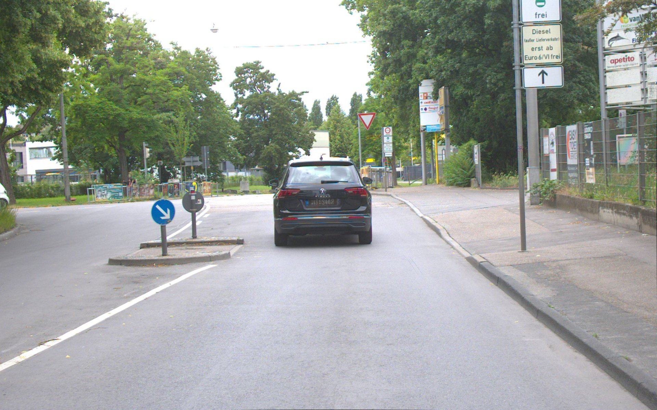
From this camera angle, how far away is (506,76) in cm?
4224

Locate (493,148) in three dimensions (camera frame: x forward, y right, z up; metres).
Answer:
(46.91, 6.70, 2.09)

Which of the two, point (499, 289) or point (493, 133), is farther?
point (493, 133)

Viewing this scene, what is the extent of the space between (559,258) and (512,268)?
96 centimetres

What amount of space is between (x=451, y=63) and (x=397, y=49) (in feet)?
23.6

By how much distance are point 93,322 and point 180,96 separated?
63266 millimetres

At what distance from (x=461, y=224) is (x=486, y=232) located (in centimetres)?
208

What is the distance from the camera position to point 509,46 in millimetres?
43904

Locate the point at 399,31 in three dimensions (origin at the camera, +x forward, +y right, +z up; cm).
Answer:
(5605, 348, 806)

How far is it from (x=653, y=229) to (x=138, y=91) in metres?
59.9

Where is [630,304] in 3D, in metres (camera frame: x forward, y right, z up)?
(11.57, 3.00, -1.01)

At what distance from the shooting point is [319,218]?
20.5 meters

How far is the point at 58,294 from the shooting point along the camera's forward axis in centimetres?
1479

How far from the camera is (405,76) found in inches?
2479

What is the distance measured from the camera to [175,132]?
245 feet

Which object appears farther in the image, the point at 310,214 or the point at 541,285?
the point at 310,214

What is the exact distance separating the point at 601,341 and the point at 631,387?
4.98ft

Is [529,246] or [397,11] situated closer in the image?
[529,246]

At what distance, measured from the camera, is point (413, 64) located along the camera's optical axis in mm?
59828

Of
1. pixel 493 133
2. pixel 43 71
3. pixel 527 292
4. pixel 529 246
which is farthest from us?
pixel 493 133

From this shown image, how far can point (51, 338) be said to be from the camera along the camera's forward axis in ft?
36.3

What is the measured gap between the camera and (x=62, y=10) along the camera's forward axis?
29.7 meters

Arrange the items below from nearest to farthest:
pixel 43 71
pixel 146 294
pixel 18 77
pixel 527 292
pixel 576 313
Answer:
pixel 576 313 → pixel 527 292 → pixel 146 294 → pixel 18 77 → pixel 43 71
